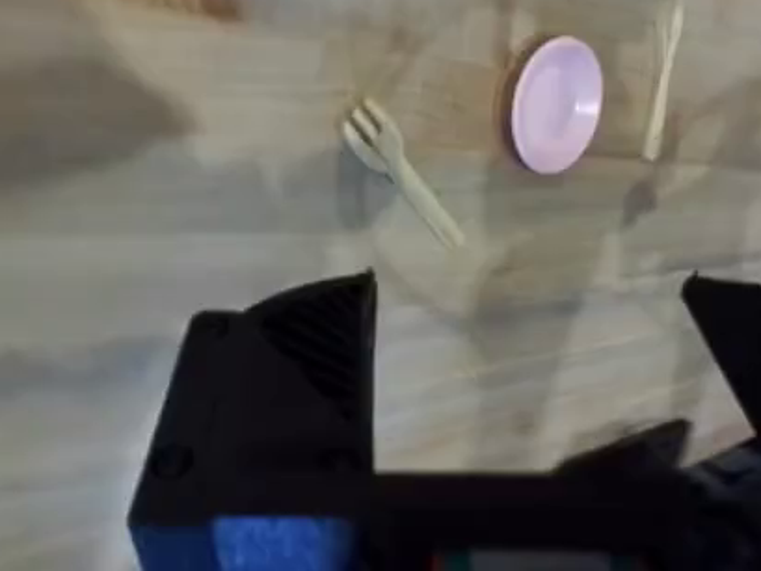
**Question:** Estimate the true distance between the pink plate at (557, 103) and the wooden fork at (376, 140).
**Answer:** That's roughly 0.132 meters.

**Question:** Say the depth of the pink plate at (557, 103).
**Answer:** It's about 0.406 meters away.

